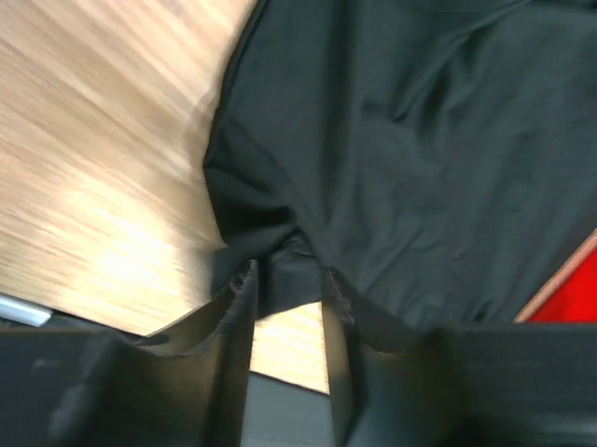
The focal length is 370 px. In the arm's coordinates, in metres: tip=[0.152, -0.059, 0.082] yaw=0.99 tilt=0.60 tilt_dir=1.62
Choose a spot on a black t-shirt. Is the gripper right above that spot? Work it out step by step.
Black t-shirt: pixel (420, 168)
Where the gripper would land: (229, 200)
Gap right in the picture ≈ 0.139 m
Gap up in the picture ≈ -0.004 m
Picture right, in the arm's axes = (cos(yaw), sin(yaw)) = (cos(0.99), sin(0.99)) = (0.549, 0.836)
Picture up, in the arm's axes = (-sin(yaw), cos(yaw)) = (-0.836, 0.549)
Move = gap right * picture right + gap up * picture up = 0.139 * (0.549, 0.836) + (-0.004) * (-0.836, 0.549) = (0.080, 0.114) m
New position = tip + move = (0.152, -0.059) + (0.080, 0.114) = (0.232, 0.055) m
Length of the move = sqrt(0.080^2 + 0.114^2) = 0.139 m
Lined up (within 0.02 m)? 0.139 >= 0.02, so no
